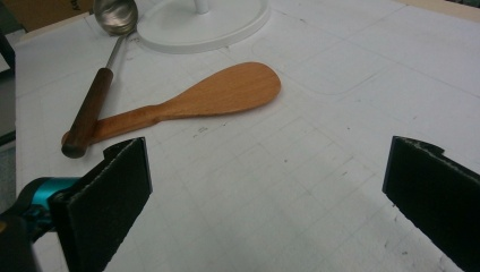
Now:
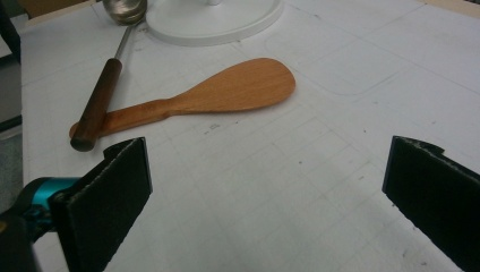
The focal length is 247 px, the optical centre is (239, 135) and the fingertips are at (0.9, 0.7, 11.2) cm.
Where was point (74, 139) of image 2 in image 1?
[65, 147]
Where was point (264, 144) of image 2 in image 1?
[250, 145]
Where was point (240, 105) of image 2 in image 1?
[227, 108]
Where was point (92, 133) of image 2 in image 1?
[83, 140]
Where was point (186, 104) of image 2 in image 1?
[175, 109]
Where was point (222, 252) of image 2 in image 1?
[209, 249]
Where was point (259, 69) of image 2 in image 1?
[246, 73]
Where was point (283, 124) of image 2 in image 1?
[269, 124]
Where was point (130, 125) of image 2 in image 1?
[121, 131]
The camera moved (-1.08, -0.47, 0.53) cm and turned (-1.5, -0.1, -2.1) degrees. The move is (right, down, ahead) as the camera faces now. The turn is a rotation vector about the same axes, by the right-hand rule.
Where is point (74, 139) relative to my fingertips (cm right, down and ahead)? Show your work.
Same point in image 1: (65, 147)
Lens distortion: small
Corrected for the turn = (65, 147) rotated by (1.5, 0.1, 2.1) degrees = (66, 134)
Shift in x = 66 - 74 = -8 px, too small to triangulate
Estimated depth ≈ 19.7 cm
Right of the camera ≈ -13.4 cm
Down from the camera ≈ 0.4 cm
From the fingertips = (right, down, depth) - fingertips = (-13.4, 0.4, 19.7) - (0.9, 0.7, 11.2) = (-14.3, -0.3, 8.5) cm
Between the fingers? no
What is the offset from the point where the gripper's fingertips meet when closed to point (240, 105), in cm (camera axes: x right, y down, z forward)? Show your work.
Same point in image 1: (227, 108)
Lens distortion: small
Corrected for the turn = (227, 108) rotated by (1.5, 0.1, 2.1) degrees = (229, 101)
Shift in x = 229 - 240 = -11 px
Pixels from centre = 229 - 239 = -10 px
Depth = (focal length * move right - pixels from centre * move ahead) / shift = (247 * (-1.08) - (-10) * 0.53) / (-11) = (-266.76 - (-5.3)) / (-11) = -261.46 / (-11) = 23.8 cm
Right of the camera = (x - centre x) * depth / focal length = (240 - 239) * 23.8 / 247 = 0.1 cm
Down from the camera = (y - centre y) * depth / focal length = (105 - 135) * 23.8 / 247 = -2.9 cm
From the fingertips = (right, down, depth) - fingertips = (0.1, -2.9, 23.8) - (0.9, 0.7, 11.2) = (-0.8, -3.6, 12.6) cm
Between the fingers? no
